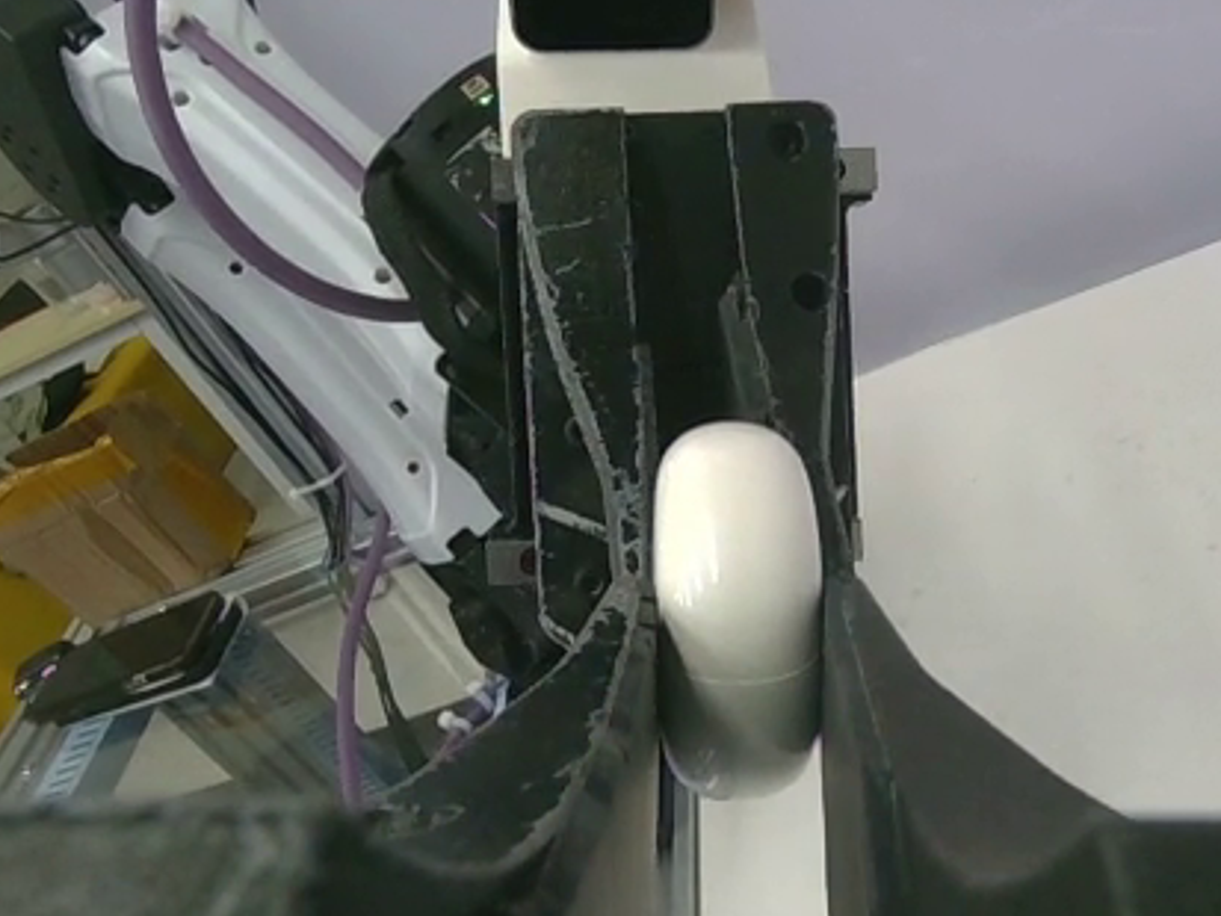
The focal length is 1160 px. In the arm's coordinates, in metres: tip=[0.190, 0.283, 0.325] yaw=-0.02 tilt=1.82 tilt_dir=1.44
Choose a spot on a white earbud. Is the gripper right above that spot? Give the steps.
White earbud: at (737, 530)
Spot straight below the gripper: (747, 599)
Gap right in the picture ≈ 0.005 m
Gap up in the picture ≈ -0.007 m (measured parallel to the ground, though from here the point appears above the landing spot)
Picture right, in the arm's axes = (cos(yaw), sin(yaw)) = (cos(-0.02), sin(-0.02)) = (1.000, -0.020)
Picture up, in the arm's axes = (-sin(yaw), cos(yaw)) = (0.020, 1.000)
Move = gap right * picture right + gap up * picture up = 0.005 * (1.000, -0.020) + (-0.007) * (0.020, 1.000) = (0.005, -0.007) m
Goal = tip + move = (0.190, 0.283) + (0.005, -0.007) = (0.195, 0.276) m
Length of the move = sqrt(0.005^2 + (-0.007)^2) = 0.009 m
Lined up (within 0.02 m)? 0.009 < 0.02, so yes
